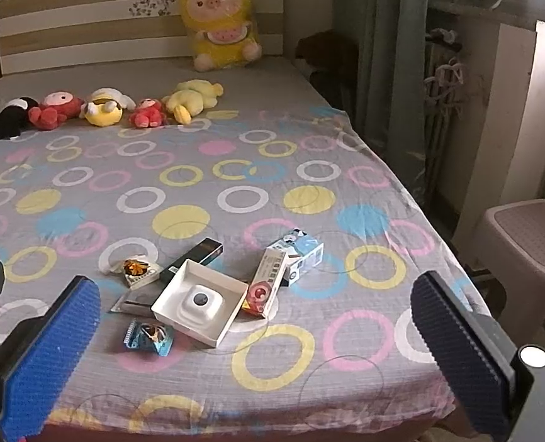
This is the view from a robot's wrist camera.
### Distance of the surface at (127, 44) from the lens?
I'd estimate 1.87m.

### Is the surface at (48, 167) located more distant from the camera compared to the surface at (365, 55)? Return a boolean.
False

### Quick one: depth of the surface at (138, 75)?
I'd estimate 1.65m.

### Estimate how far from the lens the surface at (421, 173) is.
That's 1.31m.

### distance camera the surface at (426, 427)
Somewhere near 0.50m.

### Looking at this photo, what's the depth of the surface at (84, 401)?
The camera is 0.40m from the surface at (84, 401).

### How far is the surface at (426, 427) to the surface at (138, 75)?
It comes to 1.75m.

